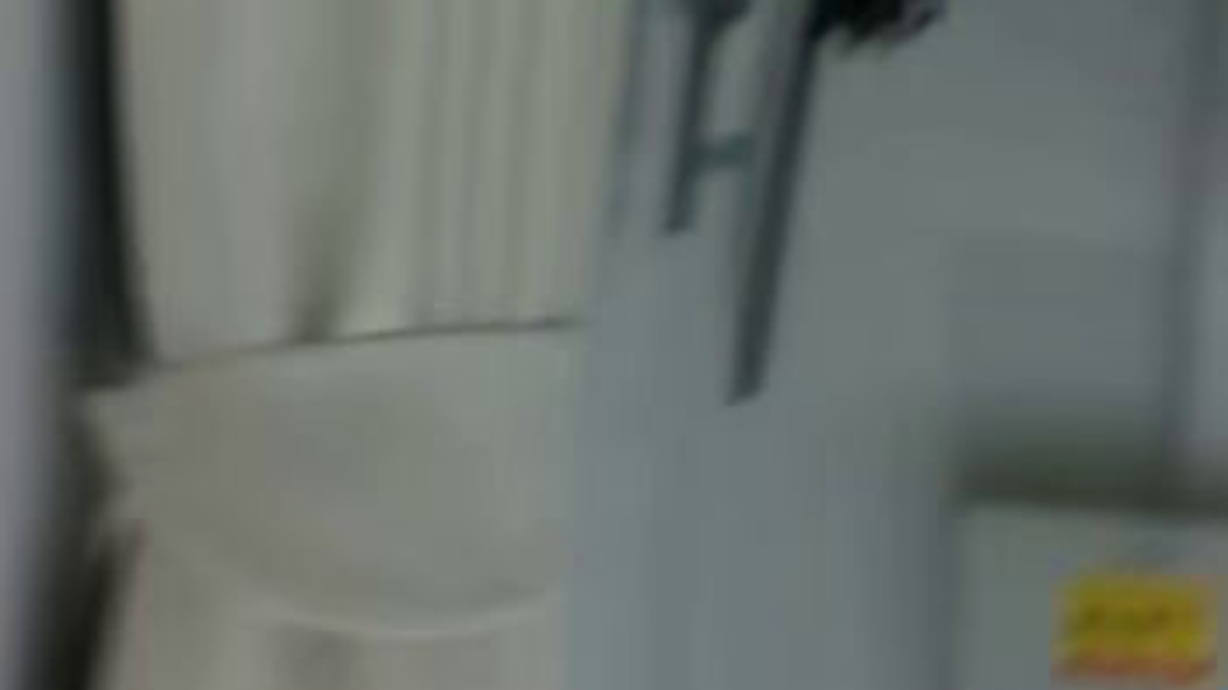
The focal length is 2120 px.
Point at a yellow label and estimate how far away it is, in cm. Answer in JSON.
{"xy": [1135, 625], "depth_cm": 242.2}
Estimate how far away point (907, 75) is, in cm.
240.2
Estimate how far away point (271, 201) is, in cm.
57.2
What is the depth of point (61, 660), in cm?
61.4
